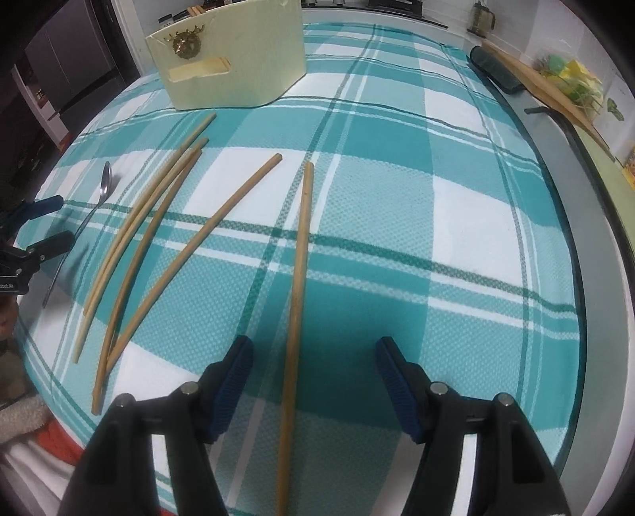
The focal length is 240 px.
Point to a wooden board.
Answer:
(547,83)

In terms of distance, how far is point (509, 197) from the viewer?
0.498ft

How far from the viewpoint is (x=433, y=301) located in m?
0.125

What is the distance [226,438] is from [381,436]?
8.1 centimetres

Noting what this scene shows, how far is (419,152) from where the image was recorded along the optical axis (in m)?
0.170

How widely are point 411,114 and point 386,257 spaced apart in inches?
6.72

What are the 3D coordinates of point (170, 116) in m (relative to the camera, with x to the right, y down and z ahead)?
(-0.183, -0.203, 0.223)

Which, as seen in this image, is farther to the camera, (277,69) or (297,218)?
(277,69)

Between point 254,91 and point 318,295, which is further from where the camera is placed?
point 254,91

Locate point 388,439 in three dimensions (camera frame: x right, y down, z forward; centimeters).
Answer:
(3.8, 8.4, 9.9)

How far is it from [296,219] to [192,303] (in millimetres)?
82

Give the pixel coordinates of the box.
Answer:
(230,59)

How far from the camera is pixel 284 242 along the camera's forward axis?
0.145 metres

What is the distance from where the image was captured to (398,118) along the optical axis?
0.190 metres

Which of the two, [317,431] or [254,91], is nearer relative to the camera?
[317,431]

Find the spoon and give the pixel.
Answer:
(103, 186)

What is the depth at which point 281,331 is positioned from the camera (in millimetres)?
125

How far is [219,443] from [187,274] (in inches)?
4.03

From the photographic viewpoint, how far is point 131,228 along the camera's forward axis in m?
0.152

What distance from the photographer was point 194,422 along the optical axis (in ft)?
0.202
